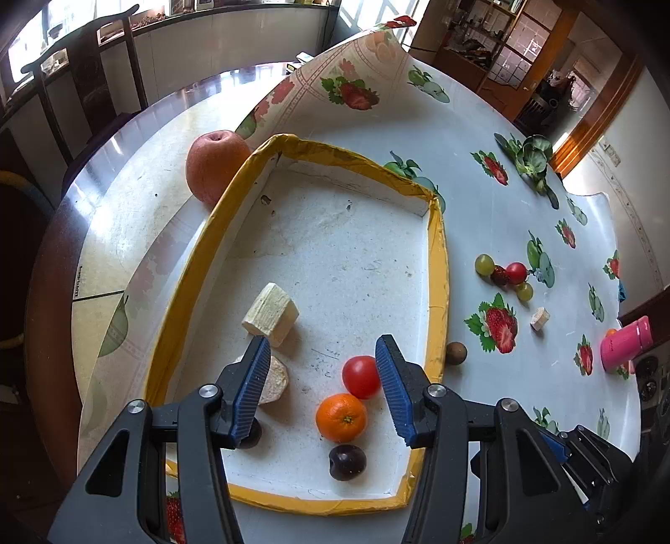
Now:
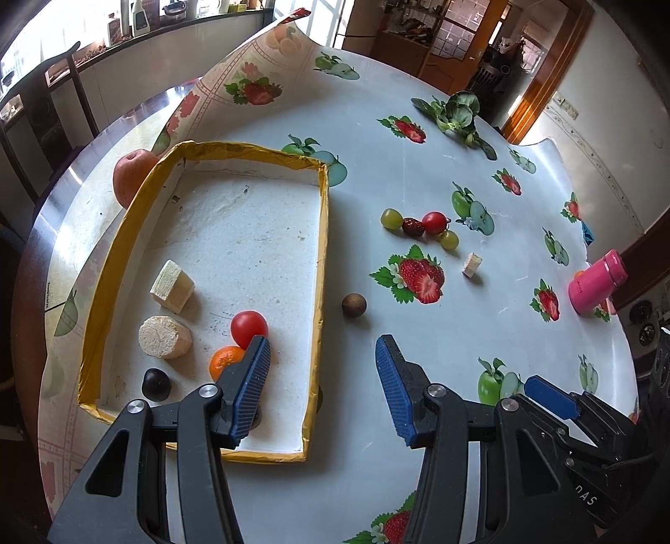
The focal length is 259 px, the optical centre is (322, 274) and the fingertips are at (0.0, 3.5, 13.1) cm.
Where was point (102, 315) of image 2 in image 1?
[173, 339]
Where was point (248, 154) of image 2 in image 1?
[357, 166]
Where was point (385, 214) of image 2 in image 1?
[480, 260]
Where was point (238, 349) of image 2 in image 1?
[353, 398]
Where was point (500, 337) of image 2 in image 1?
[550, 388]
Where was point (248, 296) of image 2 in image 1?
[355, 334]
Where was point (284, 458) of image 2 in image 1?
[386, 505]
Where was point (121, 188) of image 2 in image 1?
[200, 173]
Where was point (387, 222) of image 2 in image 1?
[481, 268]
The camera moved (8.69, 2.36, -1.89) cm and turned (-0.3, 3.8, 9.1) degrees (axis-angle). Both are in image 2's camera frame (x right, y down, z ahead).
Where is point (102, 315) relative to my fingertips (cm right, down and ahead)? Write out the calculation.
In image 1: (173, 339)
Lens distortion: too large to triangulate
Depth by eye ≈ 15.6 cm
Right of the camera ≈ -18.5 cm
Down from the camera ≈ 3.4 cm
Offset = (right, down, depth) - fingertips = (-18.5, 3.4, 15.6) - (0.0, 3.5, 13.1) = (-18.5, -0.1, 2.5) cm
Is that point where the fingertips would close? no
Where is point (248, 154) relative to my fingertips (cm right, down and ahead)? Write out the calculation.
In image 1: (357, 166)
Lens distortion: too large to triangulate
Depth by eye ≈ 26.8 cm
Right of the camera ≈ -8.6 cm
Down from the camera ≈ -14.0 cm
Offset = (right, down, depth) - fingertips = (-8.6, -14.0, 26.8) - (0.0, 3.5, 13.1) = (-8.6, -17.5, 13.7) cm
Is that point where the fingertips would close? no
